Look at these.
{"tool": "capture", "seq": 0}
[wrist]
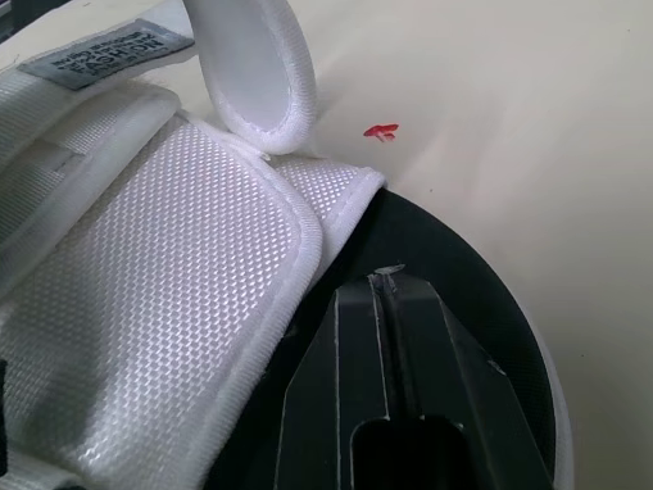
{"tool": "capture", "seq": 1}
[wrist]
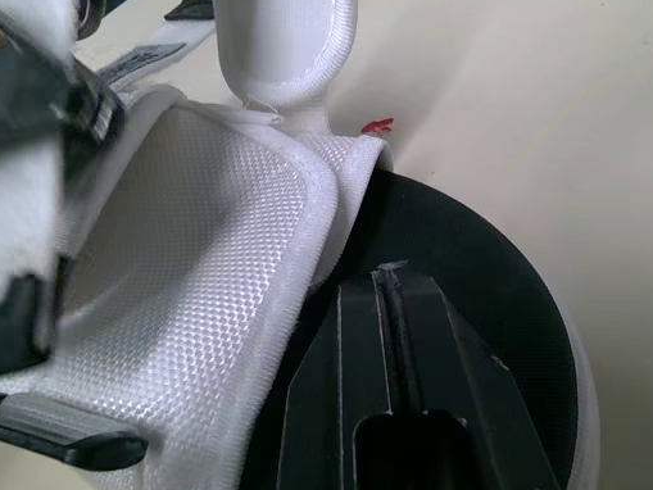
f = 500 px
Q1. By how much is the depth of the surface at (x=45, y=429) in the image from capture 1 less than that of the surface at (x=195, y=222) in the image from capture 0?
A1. 3.0 cm

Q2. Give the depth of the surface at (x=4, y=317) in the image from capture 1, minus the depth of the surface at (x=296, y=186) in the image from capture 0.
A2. -4.7 cm

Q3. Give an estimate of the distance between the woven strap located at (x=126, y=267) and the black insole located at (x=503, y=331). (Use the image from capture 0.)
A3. 7.4 cm

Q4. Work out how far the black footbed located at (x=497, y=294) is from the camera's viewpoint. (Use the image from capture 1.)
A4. 10.0 cm

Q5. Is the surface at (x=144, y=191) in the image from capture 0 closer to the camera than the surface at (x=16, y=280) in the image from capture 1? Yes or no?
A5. no

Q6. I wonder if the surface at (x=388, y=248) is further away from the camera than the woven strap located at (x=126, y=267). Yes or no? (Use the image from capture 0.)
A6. yes

